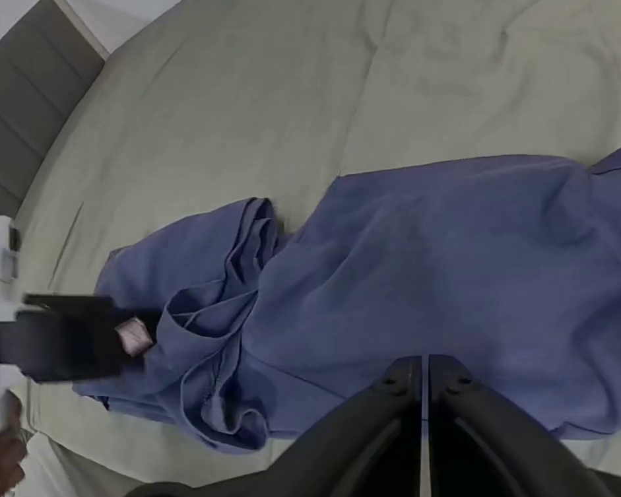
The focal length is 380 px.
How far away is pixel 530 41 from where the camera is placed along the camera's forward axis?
25.2cm

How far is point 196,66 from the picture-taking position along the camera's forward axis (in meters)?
0.561

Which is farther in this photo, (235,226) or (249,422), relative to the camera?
(235,226)

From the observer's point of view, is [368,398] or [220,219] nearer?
[368,398]

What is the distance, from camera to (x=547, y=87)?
0.225 meters

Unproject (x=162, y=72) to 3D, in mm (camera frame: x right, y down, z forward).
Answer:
(-303, -316, 645)

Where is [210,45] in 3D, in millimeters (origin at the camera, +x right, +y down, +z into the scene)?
(-191, -335, 581)

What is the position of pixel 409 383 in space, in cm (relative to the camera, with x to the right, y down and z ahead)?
(2.4, 3.5, 9.1)

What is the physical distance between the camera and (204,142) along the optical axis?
0.415 m

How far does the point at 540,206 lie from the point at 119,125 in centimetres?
68.5

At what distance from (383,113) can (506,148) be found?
4.39 inches

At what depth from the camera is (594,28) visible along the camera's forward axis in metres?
0.223

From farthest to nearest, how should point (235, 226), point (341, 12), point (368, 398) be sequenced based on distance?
1. point (341, 12)
2. point (235, 226)
3. point (368, 398)

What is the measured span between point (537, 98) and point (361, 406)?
25.8cm

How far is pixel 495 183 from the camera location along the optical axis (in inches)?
6.92

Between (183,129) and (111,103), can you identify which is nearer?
(183,129)

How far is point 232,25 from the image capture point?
59.0cm

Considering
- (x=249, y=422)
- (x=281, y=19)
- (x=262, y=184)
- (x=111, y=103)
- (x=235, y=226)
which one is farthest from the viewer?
(x=111, y=103)

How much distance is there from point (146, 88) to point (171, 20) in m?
0.394

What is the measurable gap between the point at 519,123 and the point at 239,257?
22.9 cm

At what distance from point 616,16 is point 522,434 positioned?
1.236 feet

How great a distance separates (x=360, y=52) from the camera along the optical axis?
13.88 inches

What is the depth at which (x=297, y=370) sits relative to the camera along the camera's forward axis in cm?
20.0
